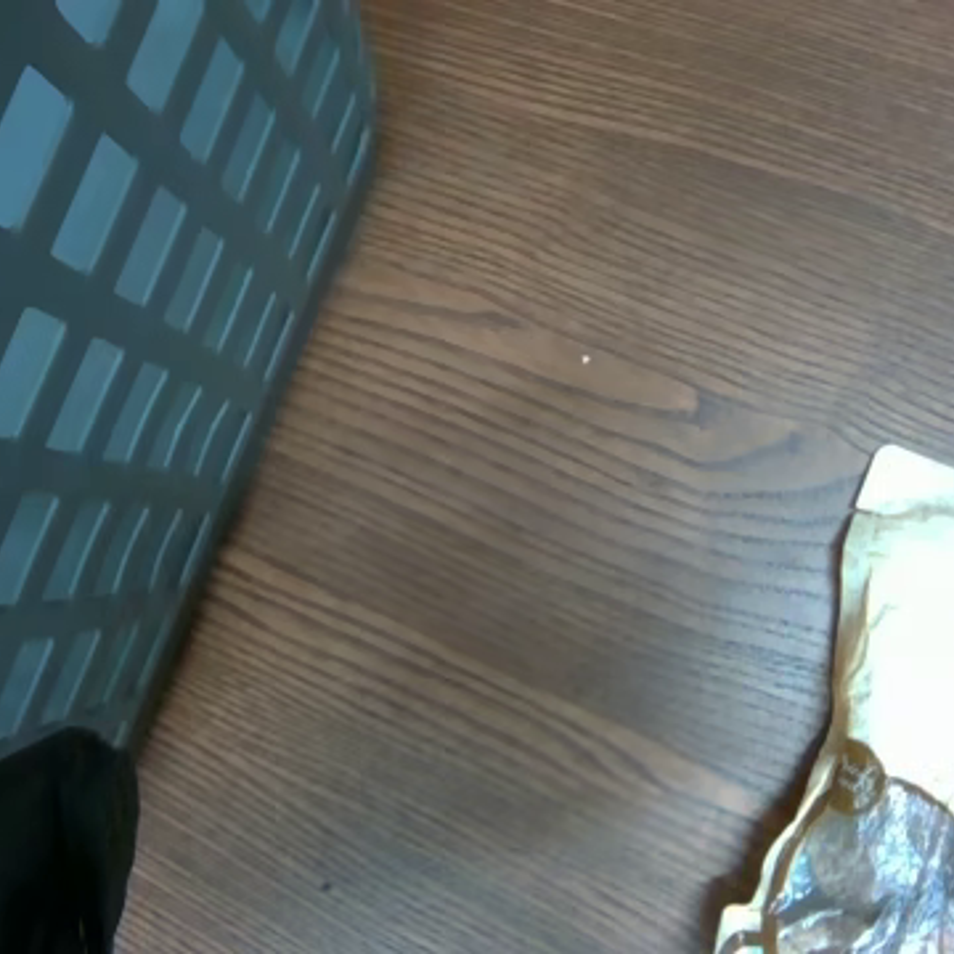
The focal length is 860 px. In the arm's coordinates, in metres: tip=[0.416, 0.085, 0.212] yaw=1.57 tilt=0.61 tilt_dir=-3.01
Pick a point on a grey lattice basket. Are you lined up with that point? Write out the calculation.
Grey lattice basket: pixel (19, 189)
Spot straight below the gripper: (586, 661)
Offset right in the image ≈ -0.093 m
Offset up in the image ≈ 0.091 m
Image right, in the arm's axes = (cos(yaw), sin(yaw)) = (cos(1.57), sin(1.57)) = (0.001, 1.000)
Image up, in the arm's axes = (-sin(yaw), cos(yaw)) = (-1.000, 0.001)
Move = offset right × image right + offset up × image up = -0.093 × (0.001, 1.000) + 0.091 × (-1.000, 0.001) = (-0.091, -0.093) m
New position = tip + move = (0.416, 0.085) + (-0.091, -0.093) = (0.325, -0.008) m
Length of the move = √((-0.091)² + (-0.093)²) = 0.130 m
Lined up (within 0.02 m)? 0.130 ≥ 0.02, so no
